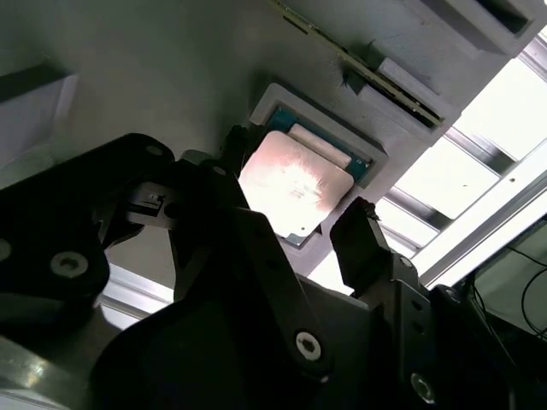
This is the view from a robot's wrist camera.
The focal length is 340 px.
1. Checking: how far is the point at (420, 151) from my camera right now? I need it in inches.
Around 5.9 in
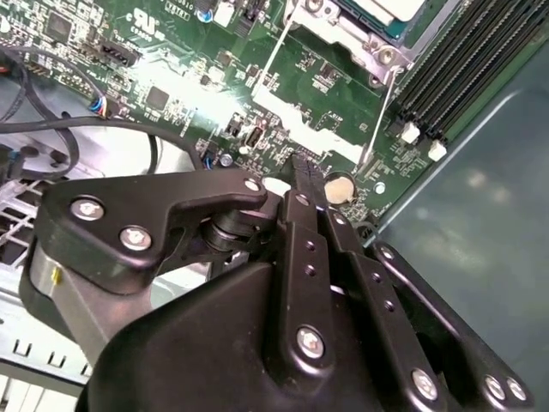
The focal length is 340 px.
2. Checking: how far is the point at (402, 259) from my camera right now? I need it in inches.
Around 4.7 in
